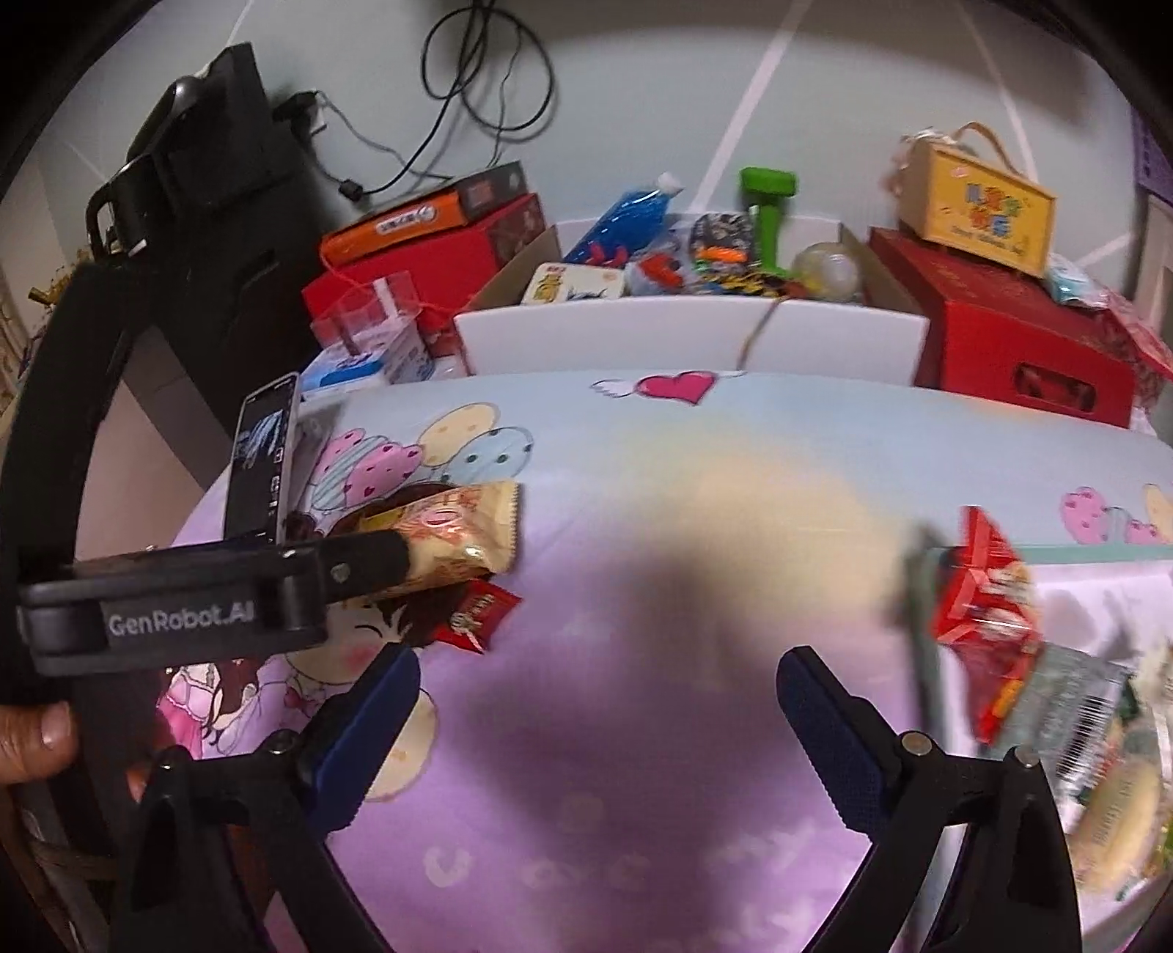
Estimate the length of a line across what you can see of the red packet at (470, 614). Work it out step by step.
Physical size ≈ 2.1 cm
Opposite edges: (457, 605), (494, 630)
Apparent size = √((494 − 457)² + (630 − 605)²) = 45 px
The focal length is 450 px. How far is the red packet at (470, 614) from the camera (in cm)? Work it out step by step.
Distance from the camera = focal length × physical size ÷ apparent size = 450 × 2.1 ÷ 45 = 21.0 cm
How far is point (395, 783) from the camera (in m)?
0.16
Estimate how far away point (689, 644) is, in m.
0.19
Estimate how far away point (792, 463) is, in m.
0.24
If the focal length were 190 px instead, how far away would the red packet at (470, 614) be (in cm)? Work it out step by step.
Distance from the camera = focal length × physical size ÷ apparent size = 190 × 2.1 ÷ 45 = 8.9 cm
